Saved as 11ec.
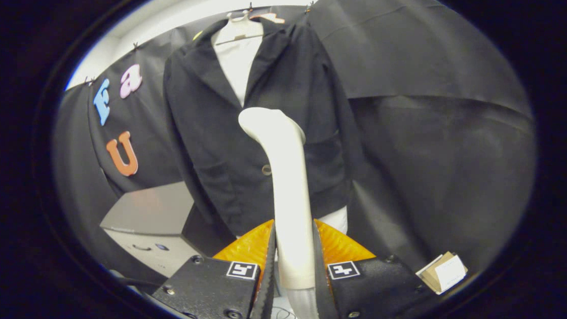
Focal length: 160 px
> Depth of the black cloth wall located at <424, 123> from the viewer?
0.350 meters
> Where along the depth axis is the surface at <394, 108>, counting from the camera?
0.445 meters
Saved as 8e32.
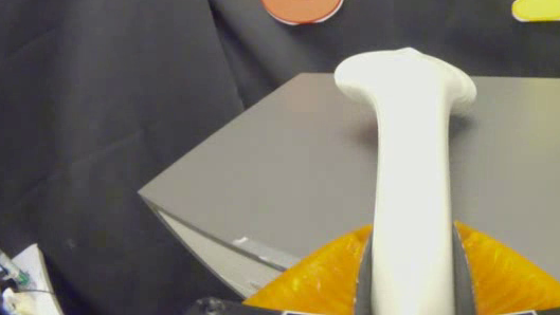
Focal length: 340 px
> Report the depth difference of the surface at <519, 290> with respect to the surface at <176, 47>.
-0.793 meters
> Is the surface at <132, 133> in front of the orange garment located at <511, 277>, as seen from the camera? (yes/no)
No
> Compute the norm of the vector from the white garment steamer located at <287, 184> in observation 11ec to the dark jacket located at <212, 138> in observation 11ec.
0.254 meters
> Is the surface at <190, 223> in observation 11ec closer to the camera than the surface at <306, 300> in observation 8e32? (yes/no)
No
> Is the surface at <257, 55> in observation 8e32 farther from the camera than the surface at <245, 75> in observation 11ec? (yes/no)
Yes
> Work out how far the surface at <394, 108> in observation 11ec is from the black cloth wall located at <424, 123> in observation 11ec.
0.133 meters
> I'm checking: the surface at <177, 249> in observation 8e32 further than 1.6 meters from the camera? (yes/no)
No
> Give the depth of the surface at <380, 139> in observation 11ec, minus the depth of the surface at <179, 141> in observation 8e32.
-0.364 meters
